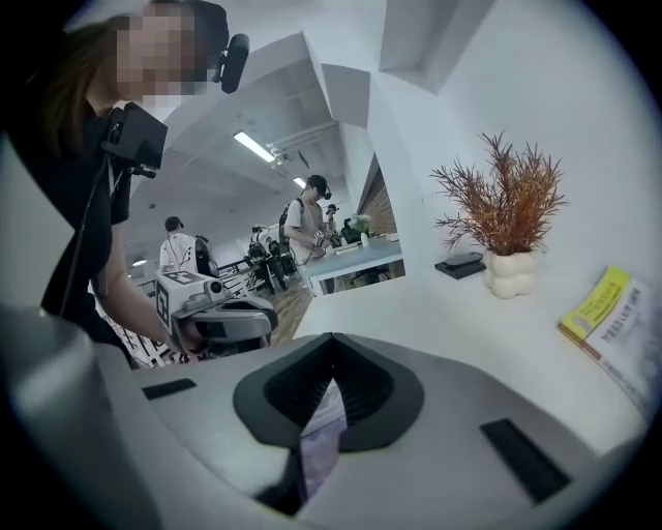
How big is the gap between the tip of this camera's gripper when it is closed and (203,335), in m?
0.16

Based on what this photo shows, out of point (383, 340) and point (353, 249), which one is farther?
point (353, 249)

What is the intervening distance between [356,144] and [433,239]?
5.213ft

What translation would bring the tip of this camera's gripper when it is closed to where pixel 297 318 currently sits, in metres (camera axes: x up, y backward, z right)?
(-0.843, -2.190, -0.554)

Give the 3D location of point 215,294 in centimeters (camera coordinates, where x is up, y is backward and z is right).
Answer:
(-5.1, -19.9, -17.7)

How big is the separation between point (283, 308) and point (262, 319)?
287.2 centimetres

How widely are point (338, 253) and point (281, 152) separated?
9.143 ft

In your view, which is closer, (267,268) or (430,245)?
(430,245)

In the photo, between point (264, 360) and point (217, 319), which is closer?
point (264, 360)

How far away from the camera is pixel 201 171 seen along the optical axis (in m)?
2.68

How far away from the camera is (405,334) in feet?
0.77

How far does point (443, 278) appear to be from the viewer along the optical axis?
0.36m

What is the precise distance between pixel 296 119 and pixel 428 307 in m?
3.41

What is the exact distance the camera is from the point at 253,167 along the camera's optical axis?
3366 millimetres

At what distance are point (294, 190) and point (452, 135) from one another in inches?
190.40

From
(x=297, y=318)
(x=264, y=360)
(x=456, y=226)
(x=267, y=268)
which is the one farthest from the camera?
(x=267, y=268)

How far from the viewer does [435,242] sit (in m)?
0.44

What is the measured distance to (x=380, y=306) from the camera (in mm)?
345

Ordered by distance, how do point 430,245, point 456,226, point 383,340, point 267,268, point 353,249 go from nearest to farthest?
point 383,340 < point 456,226 < point 430,245 < point 353,249 < point 267,268

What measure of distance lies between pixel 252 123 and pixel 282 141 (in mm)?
645

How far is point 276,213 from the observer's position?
4.59 m

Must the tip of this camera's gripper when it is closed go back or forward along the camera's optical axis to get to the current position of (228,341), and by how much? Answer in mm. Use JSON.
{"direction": "forward", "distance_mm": 40}

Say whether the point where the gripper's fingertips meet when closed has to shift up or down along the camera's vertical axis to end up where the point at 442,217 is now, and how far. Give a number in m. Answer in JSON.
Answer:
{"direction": "up", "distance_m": 0.184}

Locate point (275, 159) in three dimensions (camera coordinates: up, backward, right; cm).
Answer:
(224.4, -303.1, -129.8)

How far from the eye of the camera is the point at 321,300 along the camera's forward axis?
0.47m

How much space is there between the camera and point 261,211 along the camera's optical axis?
15.115ft

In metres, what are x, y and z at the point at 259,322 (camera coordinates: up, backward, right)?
(-0.066, -0.151, -0.080)
